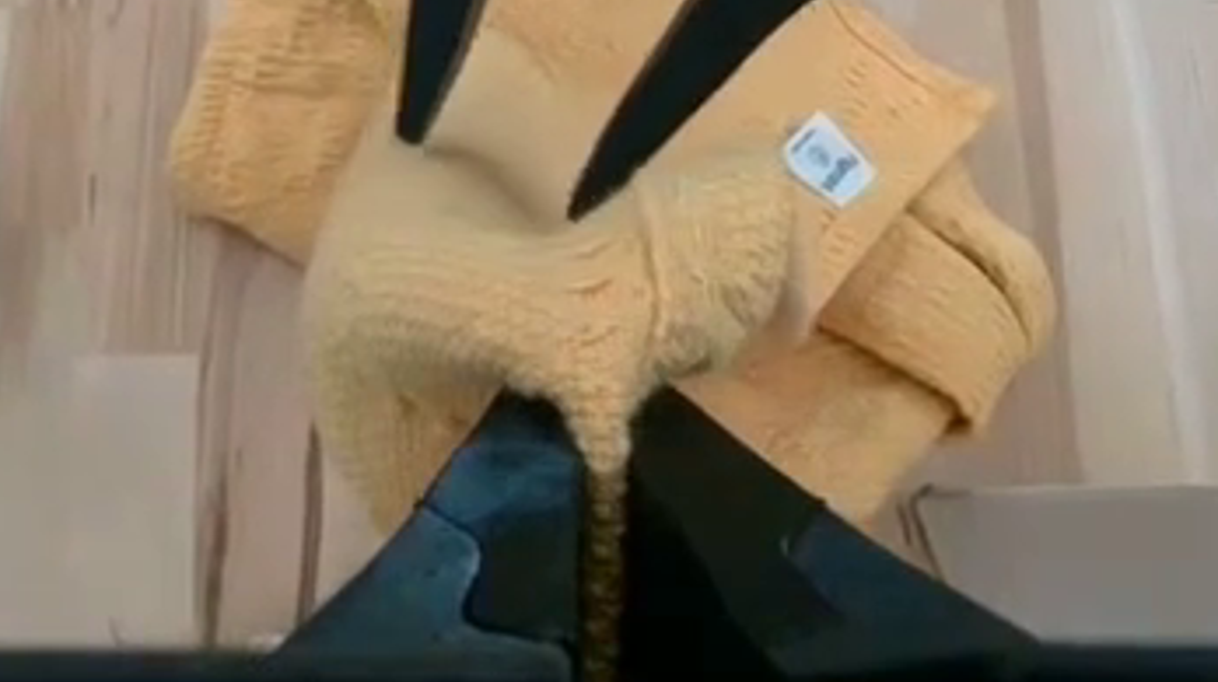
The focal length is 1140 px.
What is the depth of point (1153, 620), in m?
0.27
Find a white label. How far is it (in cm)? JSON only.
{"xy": [824, 155], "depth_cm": 42.2}
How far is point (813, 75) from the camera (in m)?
0.43
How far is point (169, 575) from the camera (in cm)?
38.9
